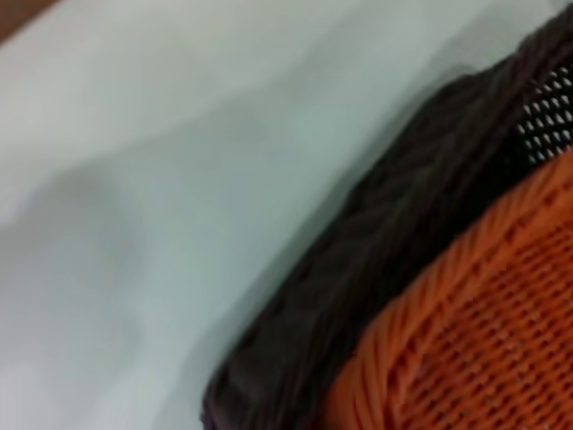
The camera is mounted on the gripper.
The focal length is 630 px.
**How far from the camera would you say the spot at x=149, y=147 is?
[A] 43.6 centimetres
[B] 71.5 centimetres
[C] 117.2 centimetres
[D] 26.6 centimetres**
[D] 26.6 centimetres

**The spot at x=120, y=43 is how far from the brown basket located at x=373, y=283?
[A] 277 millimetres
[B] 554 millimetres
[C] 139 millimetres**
[C] 139 millimetres

